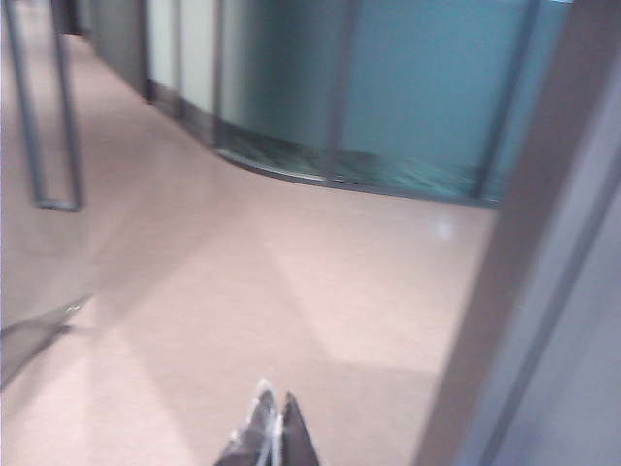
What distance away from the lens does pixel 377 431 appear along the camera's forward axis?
1167mm

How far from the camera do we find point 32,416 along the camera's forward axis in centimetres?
108.8

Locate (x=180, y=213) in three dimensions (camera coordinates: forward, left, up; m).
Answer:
(2.180, 0.681, 0.104)

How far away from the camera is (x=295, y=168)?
288.4cm

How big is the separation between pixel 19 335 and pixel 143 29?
327.3 cm

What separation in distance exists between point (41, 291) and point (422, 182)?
2.133 m

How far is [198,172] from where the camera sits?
2.696 m

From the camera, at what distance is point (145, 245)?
1875 millimetres

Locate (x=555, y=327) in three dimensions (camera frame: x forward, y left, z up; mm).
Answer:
(309, -165, -65)

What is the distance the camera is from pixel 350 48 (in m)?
2.520

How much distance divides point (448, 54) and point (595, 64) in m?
2.428

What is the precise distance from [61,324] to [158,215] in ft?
2.735

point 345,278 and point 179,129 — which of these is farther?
point 179,129

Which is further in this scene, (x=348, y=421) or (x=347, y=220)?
(x=347, y=220)

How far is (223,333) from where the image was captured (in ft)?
4.706

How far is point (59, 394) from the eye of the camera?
1.153 metres

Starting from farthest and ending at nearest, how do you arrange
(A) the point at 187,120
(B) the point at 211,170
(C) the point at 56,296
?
(A) the point at 187,120, (B) the point at 211,170, (C) the point at 56,296
